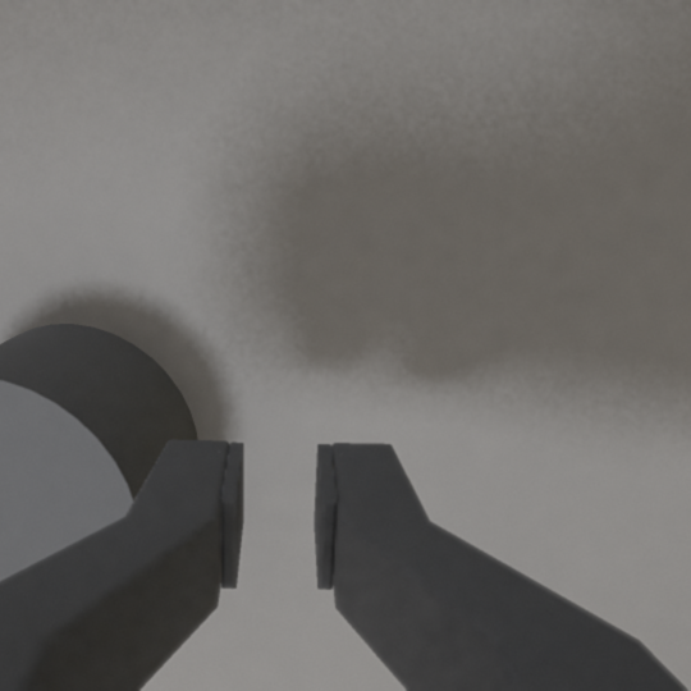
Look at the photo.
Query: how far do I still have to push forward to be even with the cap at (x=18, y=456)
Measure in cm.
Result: Something like 1.6 centimeters.
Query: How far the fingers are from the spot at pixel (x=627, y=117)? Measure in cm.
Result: 8.1 centimeters in a straight line.
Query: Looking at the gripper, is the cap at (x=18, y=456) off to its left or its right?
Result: I'm going with left.
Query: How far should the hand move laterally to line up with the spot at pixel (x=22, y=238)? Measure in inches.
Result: Roughly 2.0 inches to the left.
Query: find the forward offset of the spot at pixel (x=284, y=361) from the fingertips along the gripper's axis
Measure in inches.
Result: Still 1.5 inches.
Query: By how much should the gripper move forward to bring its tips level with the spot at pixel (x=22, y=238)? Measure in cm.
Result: 5.1 centimeters.
